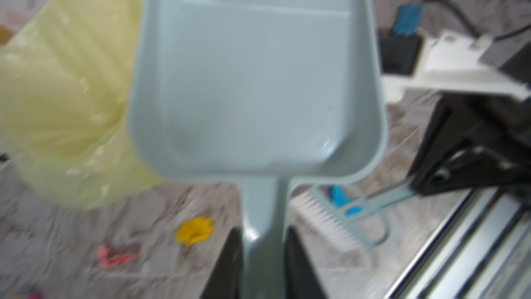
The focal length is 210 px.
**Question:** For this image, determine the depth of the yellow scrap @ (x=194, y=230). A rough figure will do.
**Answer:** around 15 in

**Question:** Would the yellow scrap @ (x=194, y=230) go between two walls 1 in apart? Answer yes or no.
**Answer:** no

